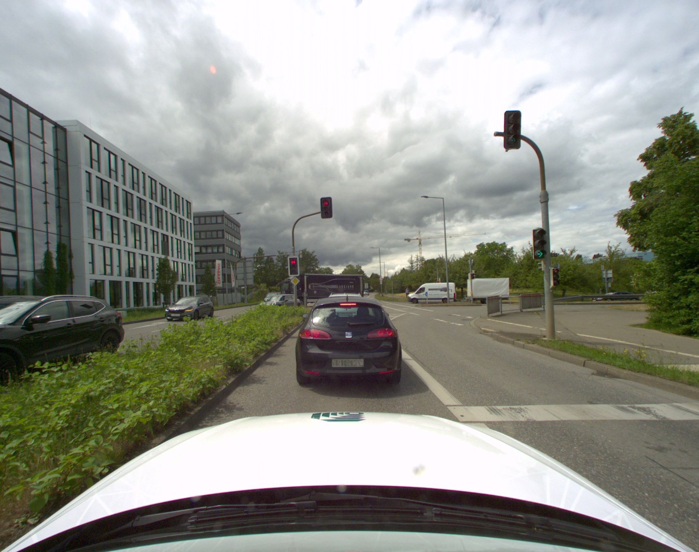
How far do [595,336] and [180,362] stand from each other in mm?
11433

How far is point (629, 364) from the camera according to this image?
575 cm

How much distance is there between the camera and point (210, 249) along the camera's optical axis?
7237 centimetres

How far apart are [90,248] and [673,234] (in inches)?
1621

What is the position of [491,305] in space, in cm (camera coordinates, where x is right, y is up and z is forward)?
(741, -157, 1732)

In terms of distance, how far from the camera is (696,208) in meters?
10.3

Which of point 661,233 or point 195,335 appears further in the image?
point 661,233

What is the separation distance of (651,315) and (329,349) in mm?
13625

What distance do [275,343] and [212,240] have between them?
231 feet

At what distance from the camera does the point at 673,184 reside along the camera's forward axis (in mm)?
10601

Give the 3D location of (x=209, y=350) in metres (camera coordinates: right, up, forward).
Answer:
(-2.61, -1.38, 5.79)

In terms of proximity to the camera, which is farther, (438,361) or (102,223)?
(102,223)

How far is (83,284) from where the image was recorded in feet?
96.1

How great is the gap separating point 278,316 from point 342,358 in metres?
9.43

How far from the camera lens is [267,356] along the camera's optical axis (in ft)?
24.1

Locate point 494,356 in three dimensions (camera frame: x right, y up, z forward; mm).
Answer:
(3280, -1826, 7439)

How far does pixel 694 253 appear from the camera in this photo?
10.1 meters

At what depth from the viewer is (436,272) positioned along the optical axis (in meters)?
47.5

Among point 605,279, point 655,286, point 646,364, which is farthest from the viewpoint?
point 605,279

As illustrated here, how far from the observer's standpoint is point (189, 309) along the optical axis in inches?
729

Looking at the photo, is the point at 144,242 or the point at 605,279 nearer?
the point at 144,242

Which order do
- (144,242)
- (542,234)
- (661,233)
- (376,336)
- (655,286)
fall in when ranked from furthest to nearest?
1. (144,242)
2. (655,286)
3. (661,233)
4. (542,234)
5. (376,336)

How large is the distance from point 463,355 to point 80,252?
118 ft
